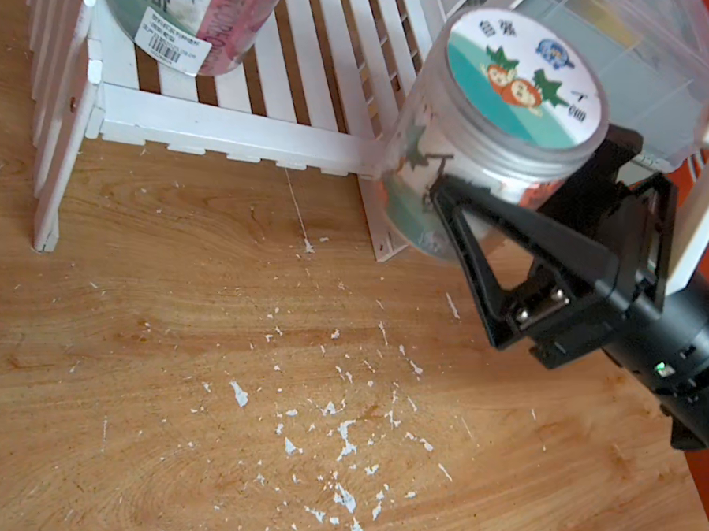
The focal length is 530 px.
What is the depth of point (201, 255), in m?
0.402
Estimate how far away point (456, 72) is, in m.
0.244
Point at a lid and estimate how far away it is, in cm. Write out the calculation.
Position in the image: (525, 79)
Endpoints: (455, 20), (596, 142)
Span in pixels = √((596 − 455)² + (142 − 20)²) = 186 px
Actual span ≈ 8.9 cm
Distance from the camera = focal length × actual span / span in pixels = 530 × 8.9 / 186 = 25.4 cm
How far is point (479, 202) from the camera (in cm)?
24.6
